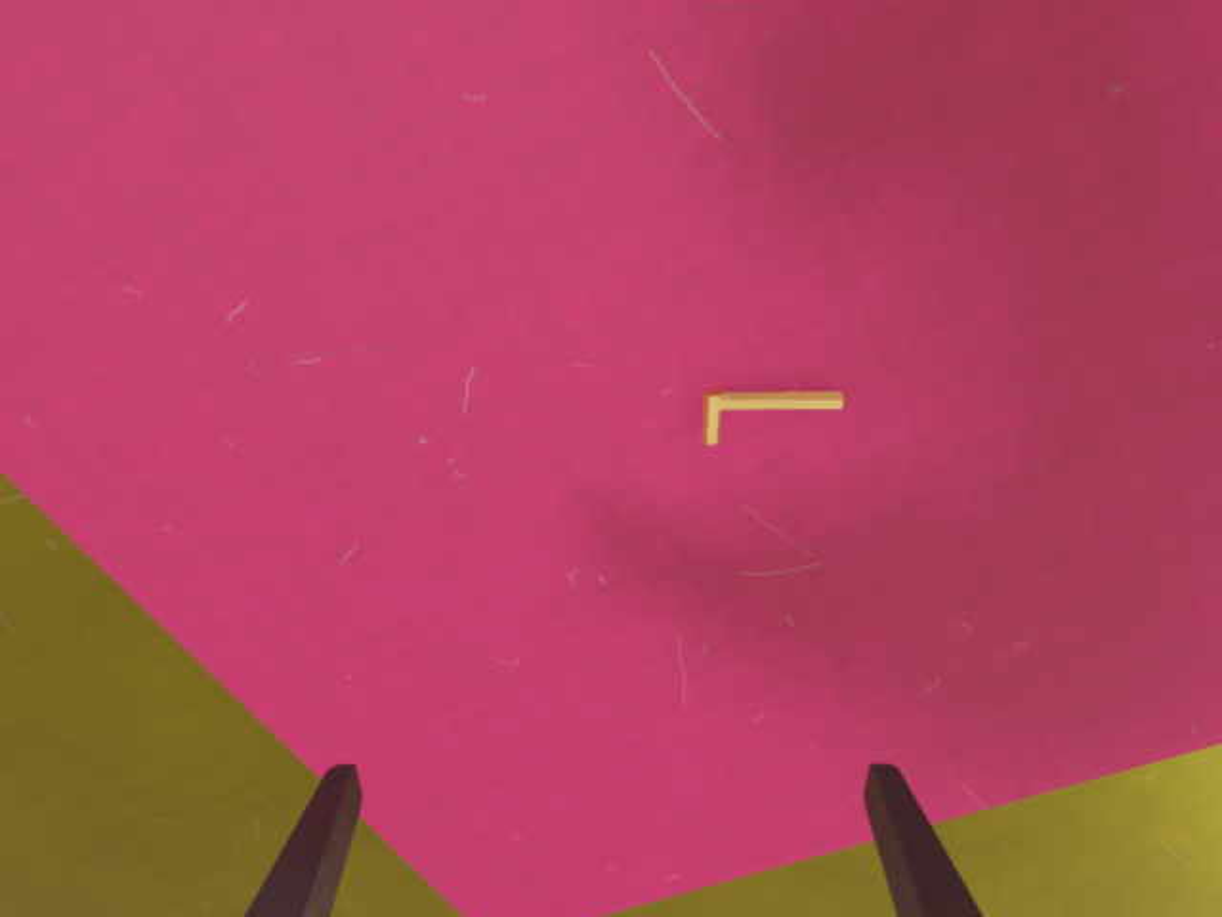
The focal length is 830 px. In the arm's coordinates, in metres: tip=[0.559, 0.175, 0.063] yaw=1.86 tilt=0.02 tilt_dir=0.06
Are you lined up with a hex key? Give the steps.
Hex key: at (760, 402)
Spot straight below the gripper: (613, 422)
Offset right in the image ≈ 0.036 m
Offset up in the image ≈ 0.008 m
Image right, in the arm's axes = (cos(yaw), sin(yaw)) = (cos(1.86), sin(1.86)) = (-0.285, 0.958)
Image up, in the arm's axes = (-sin(yaw), cos(yaw)) = (-0.958, -0.285)
Move = offset right × image right + offset up × image up = 0.036 × (-0.285, 0.958) + 0.008 × (-0.958, -0.285) = (-0.018, 0.032) m
Goal = tip + move = (0.559, 0.175) + (-0.018, 0.032) = (0.541, 0.207) m
Distance to move = √((-0.018)² + 0.032²) = 0.037 m
Lined up (within 0.02 m)? 0.037 ≥ 0.02, so no
